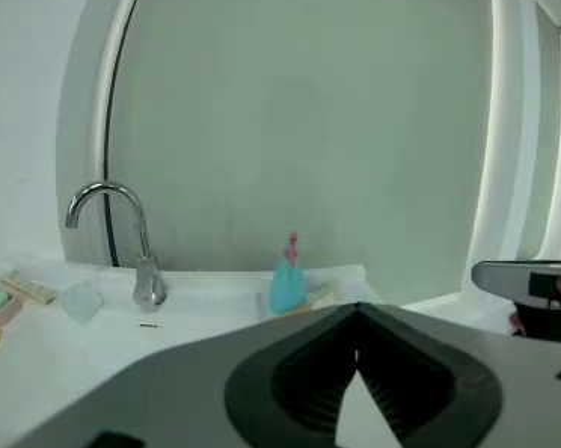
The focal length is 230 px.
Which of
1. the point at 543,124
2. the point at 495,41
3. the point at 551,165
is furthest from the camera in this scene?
the point at 551,165

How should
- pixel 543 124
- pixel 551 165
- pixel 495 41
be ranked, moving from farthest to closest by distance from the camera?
1. pixel 551 165
2. pixel 543 124
3. pixel 495 41

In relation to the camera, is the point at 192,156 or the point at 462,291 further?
the point at 462,291

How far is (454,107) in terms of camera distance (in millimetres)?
681

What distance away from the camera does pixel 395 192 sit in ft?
2.519

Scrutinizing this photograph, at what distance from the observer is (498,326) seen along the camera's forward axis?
849 millimetres

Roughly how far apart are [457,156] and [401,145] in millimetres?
320

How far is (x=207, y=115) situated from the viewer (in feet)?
2.101

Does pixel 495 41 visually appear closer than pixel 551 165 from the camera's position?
Yes

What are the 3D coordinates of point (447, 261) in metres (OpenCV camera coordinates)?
(0.793, 0.212, 0.911)

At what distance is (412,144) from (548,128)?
4.023ft

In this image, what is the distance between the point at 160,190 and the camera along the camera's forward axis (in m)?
0.694

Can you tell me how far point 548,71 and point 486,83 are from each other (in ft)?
2.621

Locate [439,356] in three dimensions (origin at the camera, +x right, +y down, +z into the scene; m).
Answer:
(0.046, 0.044, 0.055)

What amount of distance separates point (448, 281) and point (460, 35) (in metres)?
1.234

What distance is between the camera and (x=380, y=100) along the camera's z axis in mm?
658

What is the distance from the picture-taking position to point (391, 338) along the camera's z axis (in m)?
0.077

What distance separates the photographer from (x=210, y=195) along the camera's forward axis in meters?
0.711

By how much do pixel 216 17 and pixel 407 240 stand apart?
1055mm

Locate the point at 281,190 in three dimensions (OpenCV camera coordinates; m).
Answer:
(0.000, -0.104, 0.728)

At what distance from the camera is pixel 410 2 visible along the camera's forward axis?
21.00 inches

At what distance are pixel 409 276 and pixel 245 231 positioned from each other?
2.368 feet

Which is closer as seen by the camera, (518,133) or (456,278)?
(518,133)
